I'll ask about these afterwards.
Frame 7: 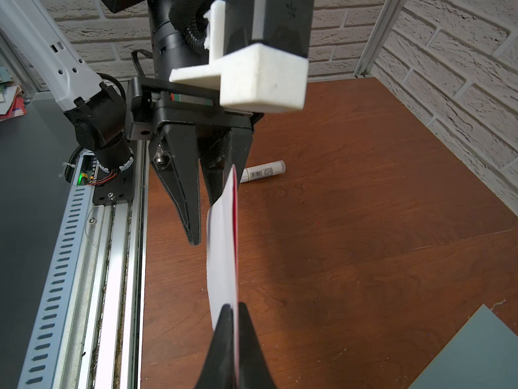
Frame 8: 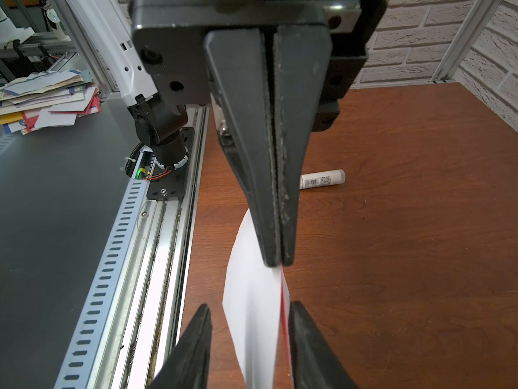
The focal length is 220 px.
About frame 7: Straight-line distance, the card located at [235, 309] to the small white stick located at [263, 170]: 37.4 cm.
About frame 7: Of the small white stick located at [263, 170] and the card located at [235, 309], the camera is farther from the small white stick.
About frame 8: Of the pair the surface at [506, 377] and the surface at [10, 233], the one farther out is the surface at [10, 233].
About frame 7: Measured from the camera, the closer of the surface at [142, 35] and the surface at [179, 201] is the surface at [179, 201].
